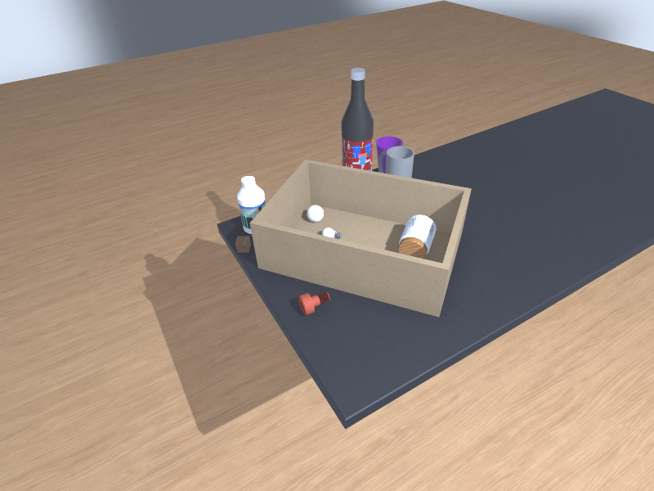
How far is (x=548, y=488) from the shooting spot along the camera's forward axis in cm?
127.8

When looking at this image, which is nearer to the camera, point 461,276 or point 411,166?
point 461,276

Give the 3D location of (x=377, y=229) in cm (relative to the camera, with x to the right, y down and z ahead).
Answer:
(11.6, -3.7, 99.2)

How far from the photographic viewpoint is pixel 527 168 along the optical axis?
1.17 m

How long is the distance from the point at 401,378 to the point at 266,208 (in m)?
0.41

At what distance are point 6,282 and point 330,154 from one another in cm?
191.5

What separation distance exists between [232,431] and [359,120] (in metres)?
1.09

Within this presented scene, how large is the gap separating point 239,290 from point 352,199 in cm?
107.7

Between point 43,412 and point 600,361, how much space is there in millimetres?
2022

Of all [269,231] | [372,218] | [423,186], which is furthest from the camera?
[372,218]

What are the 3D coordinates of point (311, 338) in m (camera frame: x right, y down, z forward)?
(-0.027, 0.165, 0.768)

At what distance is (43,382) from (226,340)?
0.68 m

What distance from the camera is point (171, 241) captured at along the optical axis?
87.53 inches

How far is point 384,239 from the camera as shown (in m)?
0.96

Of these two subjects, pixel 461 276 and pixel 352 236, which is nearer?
pixel 461 276

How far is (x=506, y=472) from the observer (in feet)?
4.32

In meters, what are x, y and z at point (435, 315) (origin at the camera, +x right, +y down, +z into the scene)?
(0.200, 0.129, 0.795)

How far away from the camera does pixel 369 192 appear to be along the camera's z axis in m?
0.99

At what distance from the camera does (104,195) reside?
8.449 feet

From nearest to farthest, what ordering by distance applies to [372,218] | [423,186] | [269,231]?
1. [269,231]
2. [423,186]
3. [372,218]

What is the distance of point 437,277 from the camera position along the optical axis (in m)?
0.74

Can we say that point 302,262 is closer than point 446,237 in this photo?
Yes

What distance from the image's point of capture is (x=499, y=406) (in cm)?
148.0
